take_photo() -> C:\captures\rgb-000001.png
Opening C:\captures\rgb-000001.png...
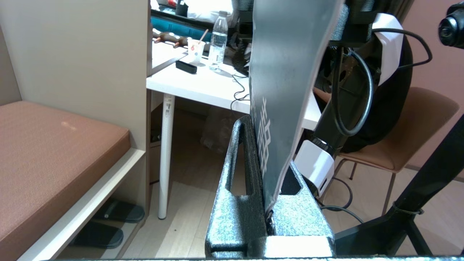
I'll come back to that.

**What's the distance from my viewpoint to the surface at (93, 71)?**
0.792 m

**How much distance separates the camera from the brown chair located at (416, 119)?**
1.188 m

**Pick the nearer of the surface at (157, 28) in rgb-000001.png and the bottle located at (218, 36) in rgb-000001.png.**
The bottle located at (218, 36) in rgb-000001.png

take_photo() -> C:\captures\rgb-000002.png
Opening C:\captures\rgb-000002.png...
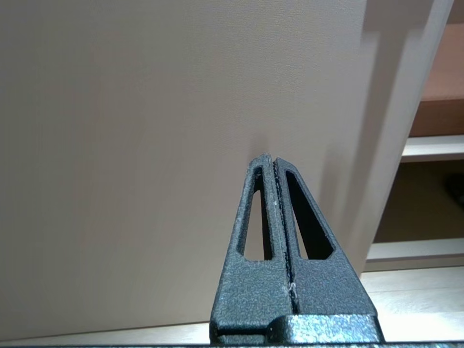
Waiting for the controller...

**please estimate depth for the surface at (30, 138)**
0.443 m

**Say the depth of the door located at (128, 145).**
0.458 m

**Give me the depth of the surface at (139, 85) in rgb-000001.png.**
0.788 m

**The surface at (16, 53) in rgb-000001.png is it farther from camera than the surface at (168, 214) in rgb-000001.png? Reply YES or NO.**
NO

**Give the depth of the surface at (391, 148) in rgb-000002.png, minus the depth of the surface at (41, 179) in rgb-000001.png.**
-0.115 m

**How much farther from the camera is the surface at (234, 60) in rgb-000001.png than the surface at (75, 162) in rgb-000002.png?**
0.584 m

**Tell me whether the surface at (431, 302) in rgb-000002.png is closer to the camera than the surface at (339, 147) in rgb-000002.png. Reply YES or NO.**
NO

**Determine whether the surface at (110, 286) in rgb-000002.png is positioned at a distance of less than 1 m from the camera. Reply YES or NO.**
YES

